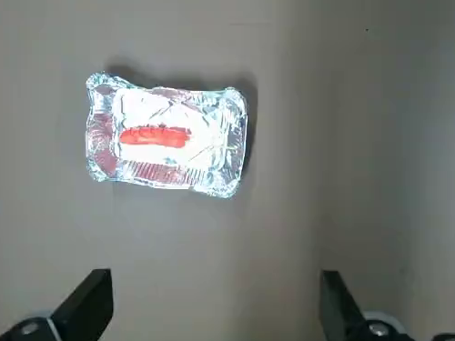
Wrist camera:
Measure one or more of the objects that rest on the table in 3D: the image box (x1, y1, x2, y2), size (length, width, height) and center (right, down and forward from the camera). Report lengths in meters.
- silver foil tray: [86, 73, 248, 198]; [0.222, 0.150, 0.045]; [-0.086, -0.052, 0.514] m

